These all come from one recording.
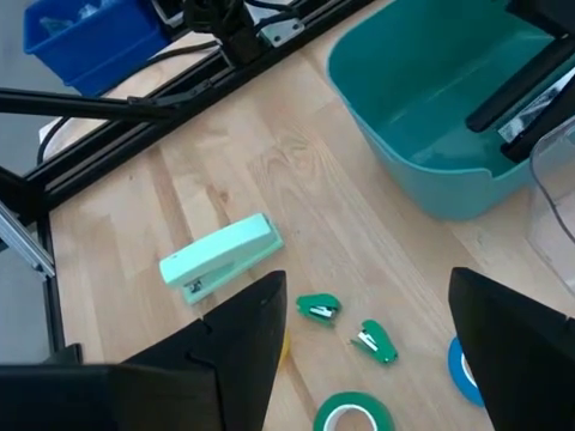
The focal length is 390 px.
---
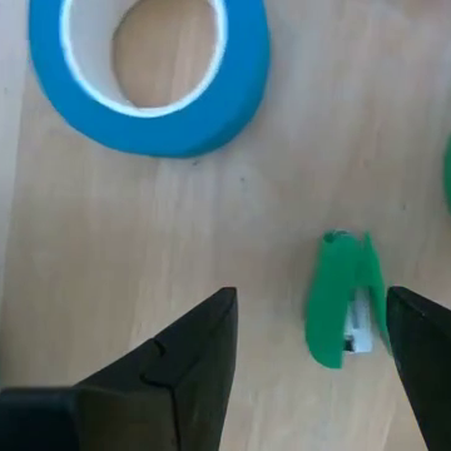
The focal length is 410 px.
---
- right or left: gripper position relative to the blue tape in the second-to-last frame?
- Left.
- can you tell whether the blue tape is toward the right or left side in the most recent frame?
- Left.
